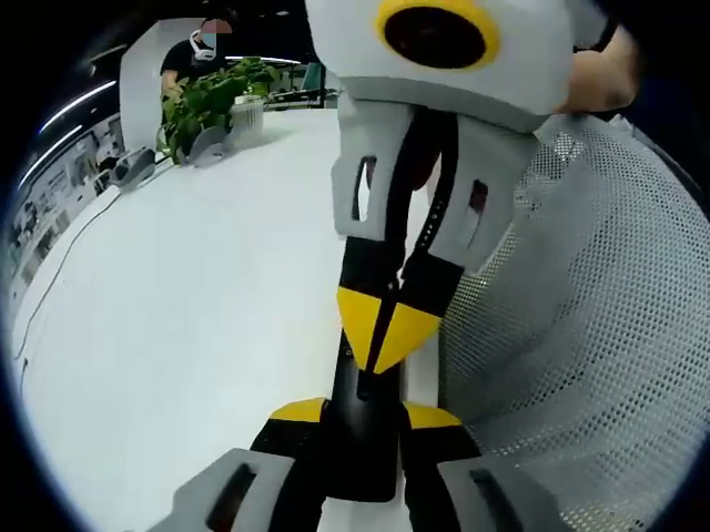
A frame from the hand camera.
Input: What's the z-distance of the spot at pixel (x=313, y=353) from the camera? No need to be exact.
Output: Estimated at 15cm.
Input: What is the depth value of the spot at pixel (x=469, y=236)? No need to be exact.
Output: About 9cm.
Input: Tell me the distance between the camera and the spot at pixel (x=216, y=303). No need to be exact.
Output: About 16cm.
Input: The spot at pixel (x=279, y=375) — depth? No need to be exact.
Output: The depth is 13cm.
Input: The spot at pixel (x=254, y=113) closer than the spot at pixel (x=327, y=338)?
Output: Nope
